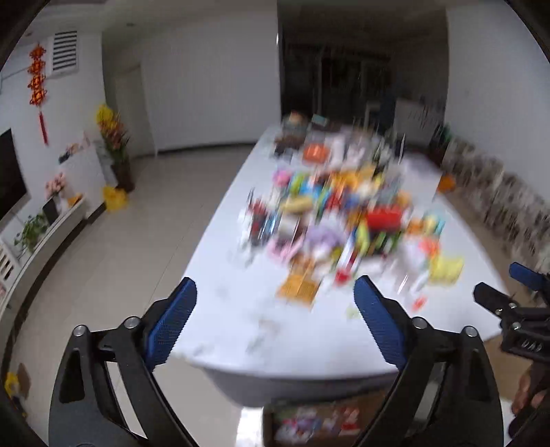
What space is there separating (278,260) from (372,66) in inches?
283.87

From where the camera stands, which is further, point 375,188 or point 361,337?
point 375,188

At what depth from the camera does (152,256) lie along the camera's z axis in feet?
4.73

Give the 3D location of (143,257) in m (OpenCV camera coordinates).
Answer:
(-1.064, 0.271, 1.434)

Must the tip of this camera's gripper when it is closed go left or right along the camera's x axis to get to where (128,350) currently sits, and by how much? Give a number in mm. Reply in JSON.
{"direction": "left", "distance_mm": 53}

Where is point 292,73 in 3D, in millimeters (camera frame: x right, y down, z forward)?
(365, -3646, 4195)

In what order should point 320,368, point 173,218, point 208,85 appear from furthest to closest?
point 208,85 > point 173,218 > point 320,368

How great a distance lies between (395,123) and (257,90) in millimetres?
2515

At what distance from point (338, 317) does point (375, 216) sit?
0.20 metres

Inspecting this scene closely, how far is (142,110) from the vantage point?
2.90 m

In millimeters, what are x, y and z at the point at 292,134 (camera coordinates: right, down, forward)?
(85, -490, 1092)

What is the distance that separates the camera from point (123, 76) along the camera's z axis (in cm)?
241.4

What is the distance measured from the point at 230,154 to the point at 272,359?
317.6cm

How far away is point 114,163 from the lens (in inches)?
81.49

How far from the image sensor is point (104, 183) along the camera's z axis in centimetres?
199.5

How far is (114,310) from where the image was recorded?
3.371 feet

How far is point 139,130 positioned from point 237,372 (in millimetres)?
4340

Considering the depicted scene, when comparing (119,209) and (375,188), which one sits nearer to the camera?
(375,188)

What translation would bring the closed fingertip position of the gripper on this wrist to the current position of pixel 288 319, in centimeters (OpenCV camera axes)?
(2.0, 12.7, 20.1)

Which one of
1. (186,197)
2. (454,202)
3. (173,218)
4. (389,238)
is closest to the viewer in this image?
(389,238)

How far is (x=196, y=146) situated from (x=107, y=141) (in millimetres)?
1731

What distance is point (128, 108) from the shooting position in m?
2.84

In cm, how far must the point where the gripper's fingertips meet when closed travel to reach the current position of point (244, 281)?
28.6

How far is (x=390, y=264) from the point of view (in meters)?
0.36

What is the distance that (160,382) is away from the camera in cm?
72.1

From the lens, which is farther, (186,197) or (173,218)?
(186,197)

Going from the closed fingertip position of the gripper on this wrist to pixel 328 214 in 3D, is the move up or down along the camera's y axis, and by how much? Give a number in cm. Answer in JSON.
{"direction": "up", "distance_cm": 5.2}
